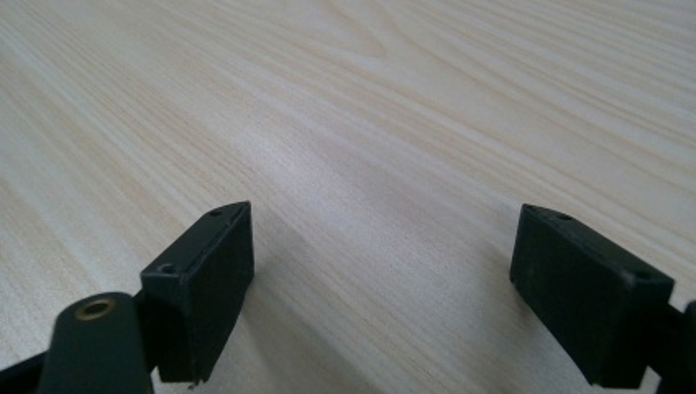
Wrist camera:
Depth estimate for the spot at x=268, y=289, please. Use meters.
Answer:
0.103 meters
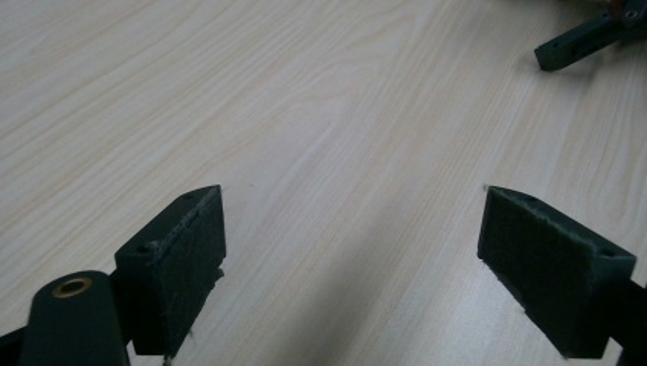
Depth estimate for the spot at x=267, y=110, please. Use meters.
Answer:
0.201 meters
